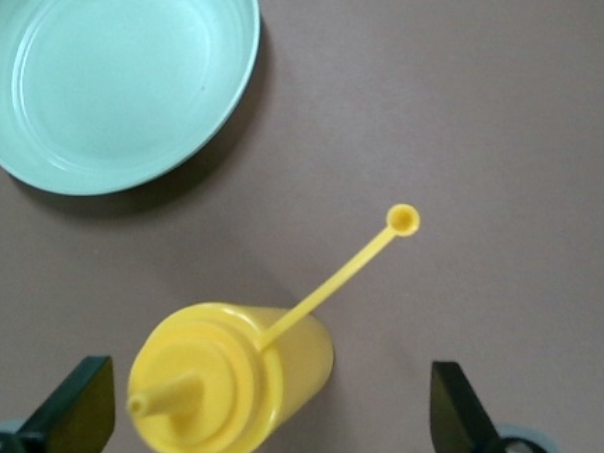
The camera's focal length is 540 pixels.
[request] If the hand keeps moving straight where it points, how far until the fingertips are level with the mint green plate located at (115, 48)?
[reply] 22 centimeters.
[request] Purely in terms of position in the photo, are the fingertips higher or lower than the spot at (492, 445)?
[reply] Higher.
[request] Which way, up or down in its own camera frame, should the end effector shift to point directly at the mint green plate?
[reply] Up.
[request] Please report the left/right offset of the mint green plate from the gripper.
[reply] 12 centimeters left.
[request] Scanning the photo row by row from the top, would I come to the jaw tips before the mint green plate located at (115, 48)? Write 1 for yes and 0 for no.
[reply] 0.
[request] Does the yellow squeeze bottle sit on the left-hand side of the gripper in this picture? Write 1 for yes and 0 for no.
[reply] 1
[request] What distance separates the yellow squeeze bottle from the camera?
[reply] 15 centimeters.
